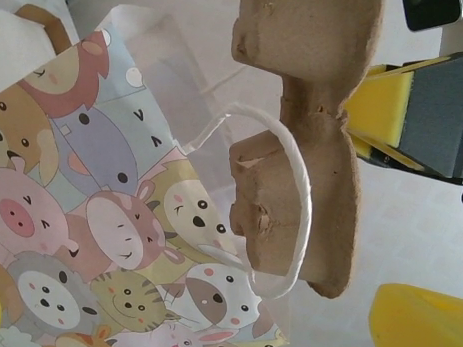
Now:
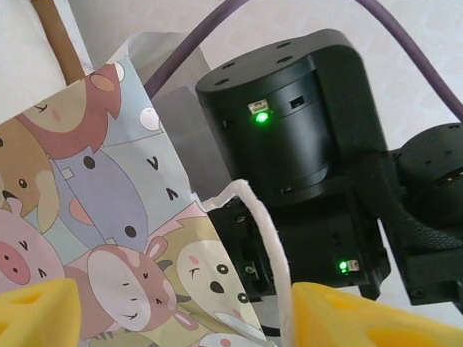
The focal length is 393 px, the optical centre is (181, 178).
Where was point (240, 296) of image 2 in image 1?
moved
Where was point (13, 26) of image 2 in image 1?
[29, 50]
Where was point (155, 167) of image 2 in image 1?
moved
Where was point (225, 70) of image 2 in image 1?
moved
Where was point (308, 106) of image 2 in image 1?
moved
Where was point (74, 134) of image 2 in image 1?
moved
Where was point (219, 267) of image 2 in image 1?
moved
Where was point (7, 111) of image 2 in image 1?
hidden
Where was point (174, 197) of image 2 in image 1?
moved
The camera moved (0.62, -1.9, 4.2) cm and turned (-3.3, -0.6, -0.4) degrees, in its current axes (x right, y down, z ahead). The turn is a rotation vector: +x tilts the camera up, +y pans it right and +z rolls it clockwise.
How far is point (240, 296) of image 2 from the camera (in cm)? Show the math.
In image 1: it moved, so can't triangulate
Estimated depth ≈ 17.5 cm
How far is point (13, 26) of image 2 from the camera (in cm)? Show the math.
In image 1: (29, 50)
Lens distortion: small
Without the rotation = (29, 50) rotated by (3.3, 0.6, 0.4) degrees = (32, 24)
Disparity in x = 32 - 13 = 19 px
Pixels from centre = 32 - 181 = -149 px
Depth = (focal length × move right - pixels from centre × move ahead) / disparity = (393 × 0.62 - (-149) × 4.2) / 19 = (243.66 - (-625.8)) / 19 = 869.46 / 19 = 45.8 cm
